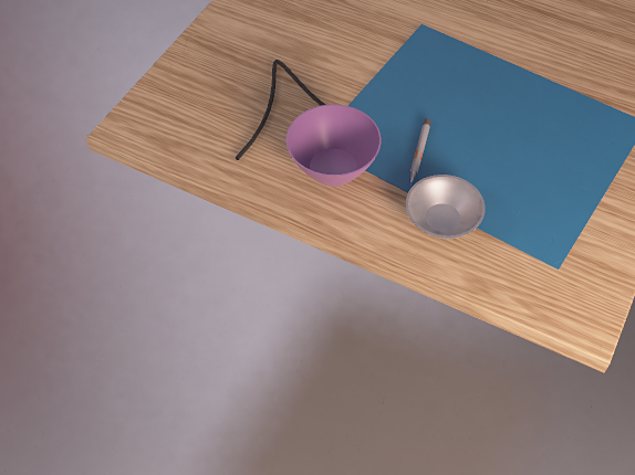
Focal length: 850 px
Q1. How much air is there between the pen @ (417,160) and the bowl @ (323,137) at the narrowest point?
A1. Approx. 5.9 cm.

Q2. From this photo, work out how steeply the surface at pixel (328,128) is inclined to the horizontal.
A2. Approx. 61 deg.

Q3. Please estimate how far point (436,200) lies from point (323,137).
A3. Approx. 17.6 cm.

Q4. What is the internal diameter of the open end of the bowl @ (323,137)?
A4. Approx. 11.8 cm.

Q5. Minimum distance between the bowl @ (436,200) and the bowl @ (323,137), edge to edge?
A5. Approx. 5.9 cm.

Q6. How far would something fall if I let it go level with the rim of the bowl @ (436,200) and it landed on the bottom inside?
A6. Approx. 2.6 cm.

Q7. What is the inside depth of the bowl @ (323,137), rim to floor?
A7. Approx. 5.5 cm.

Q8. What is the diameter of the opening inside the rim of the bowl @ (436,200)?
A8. Approx. 9.3 cm.

